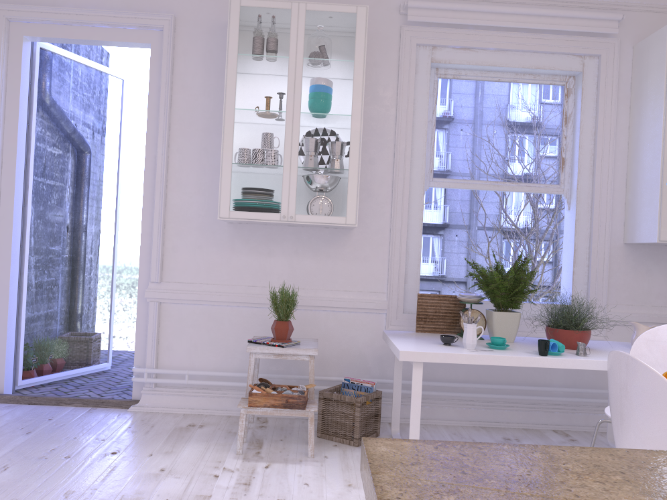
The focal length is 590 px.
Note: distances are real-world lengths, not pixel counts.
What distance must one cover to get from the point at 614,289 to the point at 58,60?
4176 mm

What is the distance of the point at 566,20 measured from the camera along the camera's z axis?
385 centimetres

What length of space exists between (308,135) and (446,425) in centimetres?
204

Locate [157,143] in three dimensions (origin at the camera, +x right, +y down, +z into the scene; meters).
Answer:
(-1.14, -0.69, 3.85)

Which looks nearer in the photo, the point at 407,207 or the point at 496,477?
the point at 496,477

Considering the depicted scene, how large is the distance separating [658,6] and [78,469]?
4.42m

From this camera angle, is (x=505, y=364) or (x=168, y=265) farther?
(x=168, y=265)

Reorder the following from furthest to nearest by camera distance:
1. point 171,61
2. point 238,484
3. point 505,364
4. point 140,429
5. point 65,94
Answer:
point 65,94 → point 171,61 → point 140,429 → point 505,364 → point 238,484

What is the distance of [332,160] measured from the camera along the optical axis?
3.49 metres

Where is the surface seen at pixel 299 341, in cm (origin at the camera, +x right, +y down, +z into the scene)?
(-19, 53, 345)

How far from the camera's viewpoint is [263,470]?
2.90 meters

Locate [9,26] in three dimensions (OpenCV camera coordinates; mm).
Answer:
(-2118, -1462, 3875)

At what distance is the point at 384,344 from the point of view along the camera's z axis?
3.90 meters

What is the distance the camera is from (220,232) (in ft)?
12.7

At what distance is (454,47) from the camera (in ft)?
12.9

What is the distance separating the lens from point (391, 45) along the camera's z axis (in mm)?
3902

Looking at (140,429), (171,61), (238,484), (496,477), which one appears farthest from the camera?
(171,61)

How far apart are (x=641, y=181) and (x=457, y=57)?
1.42m

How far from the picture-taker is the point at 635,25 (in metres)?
3.95

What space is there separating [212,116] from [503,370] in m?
2.54

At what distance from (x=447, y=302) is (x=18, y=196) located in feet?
9.43

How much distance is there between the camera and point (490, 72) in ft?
13.3

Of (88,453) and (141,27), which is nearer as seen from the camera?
(88,453)
